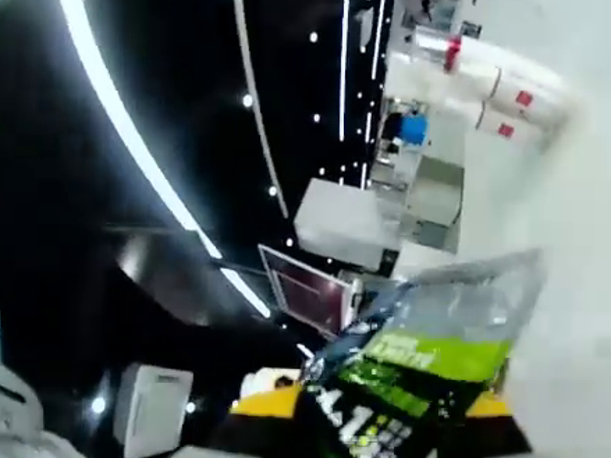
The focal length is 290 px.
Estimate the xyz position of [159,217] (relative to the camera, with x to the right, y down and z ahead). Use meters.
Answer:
(-1.374, -0.133, 2.477)

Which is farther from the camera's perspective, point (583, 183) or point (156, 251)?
point (156, 251)

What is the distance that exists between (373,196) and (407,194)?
1212 mm

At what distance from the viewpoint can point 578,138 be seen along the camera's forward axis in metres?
0.155

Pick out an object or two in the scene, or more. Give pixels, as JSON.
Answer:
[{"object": "flat green-and-dark-blue printed foil pouch", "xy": [426, 359]}]

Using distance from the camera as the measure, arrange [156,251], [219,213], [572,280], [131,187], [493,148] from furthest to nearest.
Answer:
[219,213], [131,187], [156,251], [493,148], [572,280]

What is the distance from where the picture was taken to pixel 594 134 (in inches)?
5.13

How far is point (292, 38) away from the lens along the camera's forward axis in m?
3.447

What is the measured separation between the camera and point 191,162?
281.5 cm

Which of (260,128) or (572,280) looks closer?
(572,280)

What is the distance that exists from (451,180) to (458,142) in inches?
40.52

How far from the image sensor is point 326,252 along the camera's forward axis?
5.216 meters

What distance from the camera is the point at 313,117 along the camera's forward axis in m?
4.742

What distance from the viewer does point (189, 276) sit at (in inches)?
28.49

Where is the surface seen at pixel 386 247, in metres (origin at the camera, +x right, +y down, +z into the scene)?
(1.248, 0.274, 4.390)

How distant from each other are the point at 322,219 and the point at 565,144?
4637mm

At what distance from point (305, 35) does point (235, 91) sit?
164.2cm

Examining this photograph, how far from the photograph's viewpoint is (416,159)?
10.415ft
